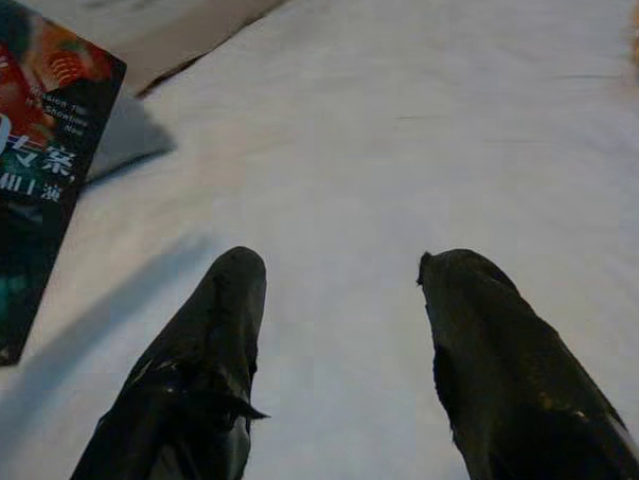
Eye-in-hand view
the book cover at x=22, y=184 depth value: 8.5in
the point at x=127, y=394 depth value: 2.4in
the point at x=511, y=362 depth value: 2.5in
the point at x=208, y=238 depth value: 14.7in
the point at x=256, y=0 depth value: 34.0in
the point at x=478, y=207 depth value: 14.1in
